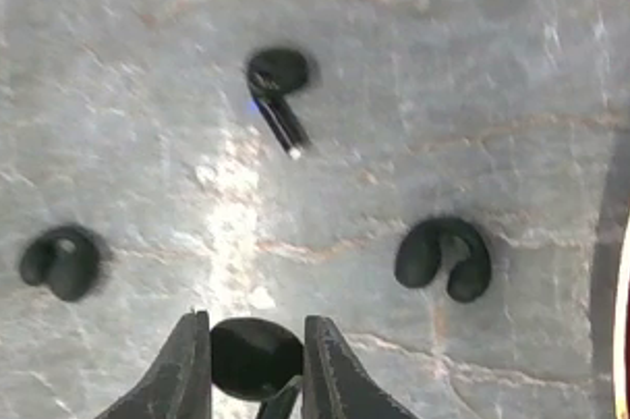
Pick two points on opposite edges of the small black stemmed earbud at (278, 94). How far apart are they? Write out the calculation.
Actual size ≈ 2.6 cm
Edge pixels: (278, 48), (278, 140)
Size in the image = 140 − 48 = 92 px
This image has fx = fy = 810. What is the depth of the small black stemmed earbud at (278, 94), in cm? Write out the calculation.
Depth = focal length × actual size ÷ size in the image = 810 × 2.6 ÷ 92 = 22.9 cm
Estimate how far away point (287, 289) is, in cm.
24.5
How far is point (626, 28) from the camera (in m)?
0.213
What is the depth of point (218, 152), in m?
0.248
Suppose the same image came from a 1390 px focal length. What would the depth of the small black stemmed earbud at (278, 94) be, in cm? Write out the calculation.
Depth = focal length × actual size ÷ size in the image = 1390 × 2.6 ÷ 92 = 39.3 cm
